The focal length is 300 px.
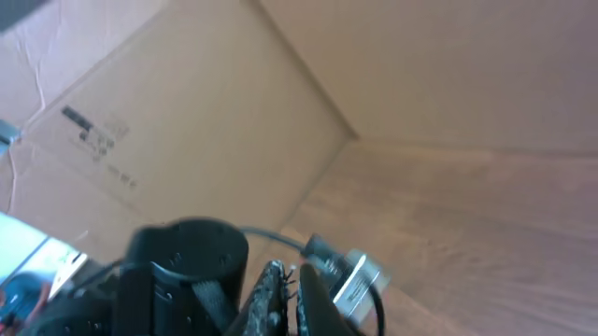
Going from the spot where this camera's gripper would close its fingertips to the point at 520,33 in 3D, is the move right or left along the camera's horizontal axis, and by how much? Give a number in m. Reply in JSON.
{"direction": "right", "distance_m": 0.336}

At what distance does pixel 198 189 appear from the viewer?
86.1cm

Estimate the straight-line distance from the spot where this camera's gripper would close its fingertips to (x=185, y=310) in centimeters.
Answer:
9.2

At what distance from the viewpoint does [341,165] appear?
1008mm

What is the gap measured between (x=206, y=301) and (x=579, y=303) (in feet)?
1.716

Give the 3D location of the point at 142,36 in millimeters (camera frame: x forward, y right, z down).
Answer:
(729, -373, -315)

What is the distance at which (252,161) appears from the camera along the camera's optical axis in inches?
36.72

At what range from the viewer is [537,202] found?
0.535 meters

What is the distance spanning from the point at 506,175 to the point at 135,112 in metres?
0.850

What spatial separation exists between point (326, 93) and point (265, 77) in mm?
195

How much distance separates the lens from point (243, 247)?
7.18 inches

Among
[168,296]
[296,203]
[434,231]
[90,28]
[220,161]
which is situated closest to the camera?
[168,296]

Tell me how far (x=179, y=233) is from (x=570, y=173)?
65.6cm

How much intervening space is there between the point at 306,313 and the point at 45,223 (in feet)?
2.802

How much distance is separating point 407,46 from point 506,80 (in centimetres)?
18.8

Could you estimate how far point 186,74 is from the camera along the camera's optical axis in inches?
31.27

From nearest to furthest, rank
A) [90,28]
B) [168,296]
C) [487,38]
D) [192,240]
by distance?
[168,296]
[192,240]
[487,38]
[90,28]

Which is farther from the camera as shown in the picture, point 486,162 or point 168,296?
point 486,162

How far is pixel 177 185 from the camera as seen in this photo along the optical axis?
830mm

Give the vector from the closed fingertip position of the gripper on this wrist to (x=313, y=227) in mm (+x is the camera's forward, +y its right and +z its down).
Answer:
(802, 51, 145)

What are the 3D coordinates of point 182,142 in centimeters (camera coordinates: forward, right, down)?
(81.9, -30.7, -6.6)

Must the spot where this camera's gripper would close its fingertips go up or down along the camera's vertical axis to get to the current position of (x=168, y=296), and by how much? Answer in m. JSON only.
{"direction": "down", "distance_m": 0.032}

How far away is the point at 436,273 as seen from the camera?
0.569 metres

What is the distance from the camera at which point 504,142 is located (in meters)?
0.637

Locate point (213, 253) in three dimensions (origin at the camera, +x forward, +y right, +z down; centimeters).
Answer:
(17.2, -4.7, 5.0)

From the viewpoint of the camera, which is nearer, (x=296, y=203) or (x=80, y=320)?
(x=80, y=320)
